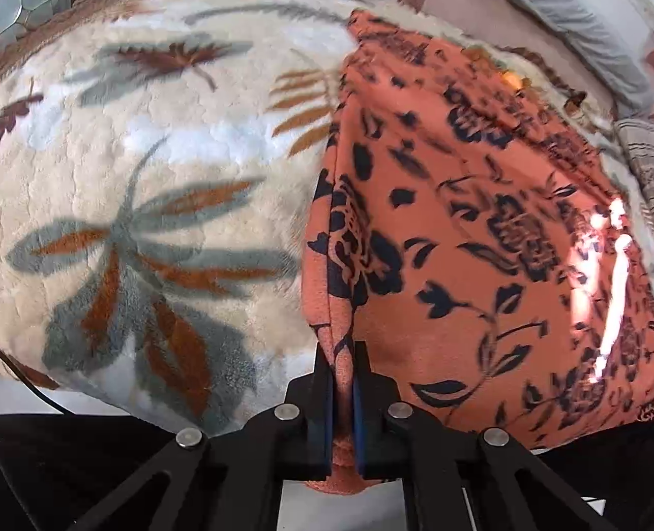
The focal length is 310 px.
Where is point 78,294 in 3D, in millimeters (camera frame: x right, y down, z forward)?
(-115, 13, 110)

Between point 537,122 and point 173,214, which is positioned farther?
point 537,122

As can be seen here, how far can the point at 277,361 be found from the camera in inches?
5.06

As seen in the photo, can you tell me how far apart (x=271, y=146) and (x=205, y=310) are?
0.318ft

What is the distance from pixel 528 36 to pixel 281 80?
0.686m

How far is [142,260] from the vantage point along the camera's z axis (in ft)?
0.403

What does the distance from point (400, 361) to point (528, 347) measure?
3.56 inches

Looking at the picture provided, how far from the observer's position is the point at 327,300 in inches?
4.65

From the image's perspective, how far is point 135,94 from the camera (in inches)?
6.31

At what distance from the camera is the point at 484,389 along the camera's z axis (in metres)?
0.138

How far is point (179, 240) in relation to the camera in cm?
13.0

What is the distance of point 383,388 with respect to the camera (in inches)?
3.47

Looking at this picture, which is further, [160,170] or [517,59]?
[517,59]

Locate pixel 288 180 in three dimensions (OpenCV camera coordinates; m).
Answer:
(-0.020, -0.044, 0.156)

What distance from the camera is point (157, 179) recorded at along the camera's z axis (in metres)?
0.139

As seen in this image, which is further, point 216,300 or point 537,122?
point 537,122

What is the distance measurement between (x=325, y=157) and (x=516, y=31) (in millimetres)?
713

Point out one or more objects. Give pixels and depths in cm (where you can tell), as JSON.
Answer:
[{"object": "cream leaf-patterned blanket", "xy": [134, 185], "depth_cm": 13.4}, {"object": "grey pillow", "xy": [571, 17]}]
